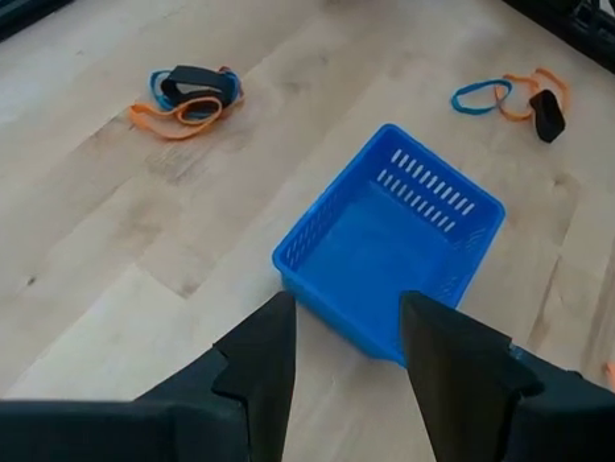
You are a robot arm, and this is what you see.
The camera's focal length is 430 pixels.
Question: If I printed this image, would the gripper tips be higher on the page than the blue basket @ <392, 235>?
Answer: No.

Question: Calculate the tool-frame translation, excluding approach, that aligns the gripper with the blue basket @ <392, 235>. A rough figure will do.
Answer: Shift 6 centimetres to the right and 6 centimetres down.

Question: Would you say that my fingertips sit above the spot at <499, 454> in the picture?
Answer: Yes.

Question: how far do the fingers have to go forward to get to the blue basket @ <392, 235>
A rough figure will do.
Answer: It's 24 centimetres.

